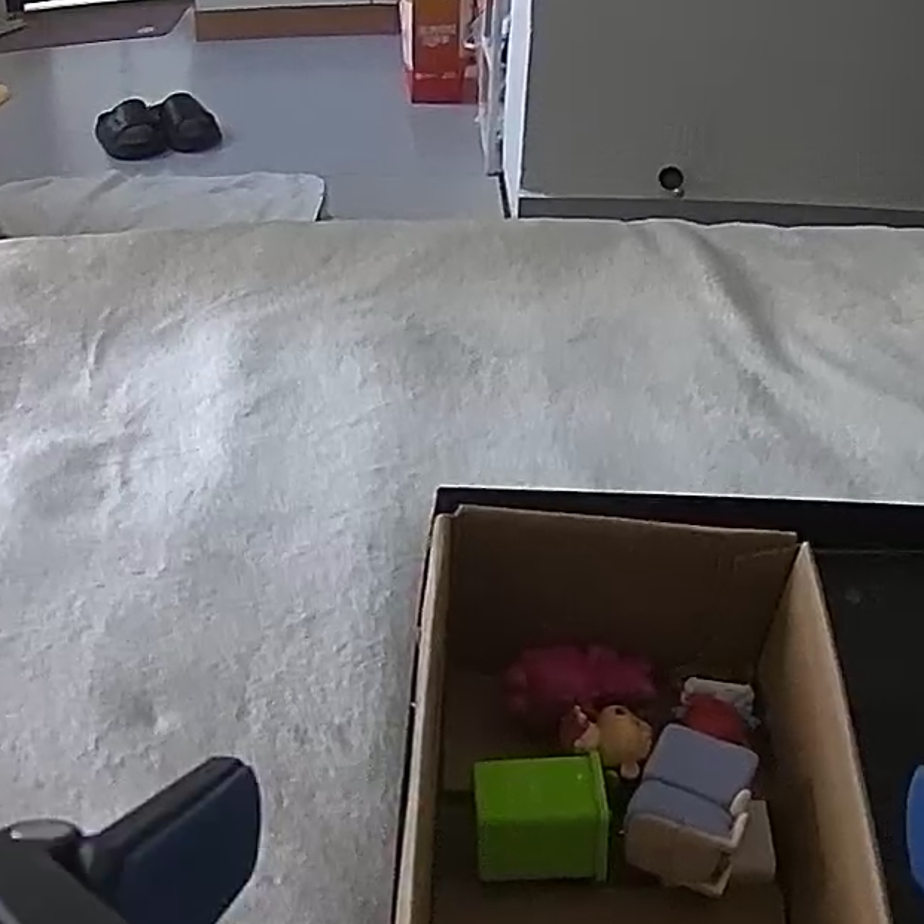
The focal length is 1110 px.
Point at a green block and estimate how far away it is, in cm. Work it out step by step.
Pixel: (539, 807)
Opposite edges: (477, 822), (609, 816)
Size in pixels = √((609 − 477)² + (822 − 816)²) = 132 px
Physical size ≈ 4.6 cm
Distance = focal length × physical size / size in pixels = 1110 × 4.6 / 132 = 38.7 cm
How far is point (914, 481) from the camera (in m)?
0.632
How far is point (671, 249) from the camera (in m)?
0.830
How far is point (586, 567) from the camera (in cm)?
43.7
